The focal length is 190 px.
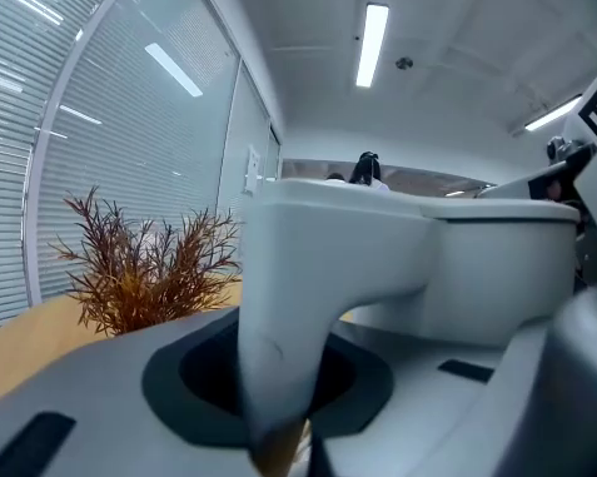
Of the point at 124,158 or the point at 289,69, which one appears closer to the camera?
the point at 124,158

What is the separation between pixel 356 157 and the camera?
301.3 cm

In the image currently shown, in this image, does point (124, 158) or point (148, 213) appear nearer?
point (124, 158)

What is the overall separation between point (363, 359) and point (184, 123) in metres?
1.103

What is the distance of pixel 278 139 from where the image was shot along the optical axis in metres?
2.675

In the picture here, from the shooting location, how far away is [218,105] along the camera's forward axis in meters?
0.999

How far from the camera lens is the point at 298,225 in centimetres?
6.2

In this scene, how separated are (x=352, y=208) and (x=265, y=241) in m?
0.032

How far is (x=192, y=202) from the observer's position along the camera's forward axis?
0.953 metres

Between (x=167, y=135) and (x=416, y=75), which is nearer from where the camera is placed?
(x=167, y=135)

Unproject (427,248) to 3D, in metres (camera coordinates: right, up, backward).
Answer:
(0.055, -0.005, -0.075)

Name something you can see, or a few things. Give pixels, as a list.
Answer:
- white electric kettle [487,263]
- dried reddish-brown plant [144,268]

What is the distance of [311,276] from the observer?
6.5 centimetres

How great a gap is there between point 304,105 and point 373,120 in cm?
125.0

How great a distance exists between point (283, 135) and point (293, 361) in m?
3.377

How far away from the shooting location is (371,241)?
0.225ft

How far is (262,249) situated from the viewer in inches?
2.57

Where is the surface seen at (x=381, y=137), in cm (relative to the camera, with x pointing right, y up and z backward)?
(148.3, 170.0, -294.9)
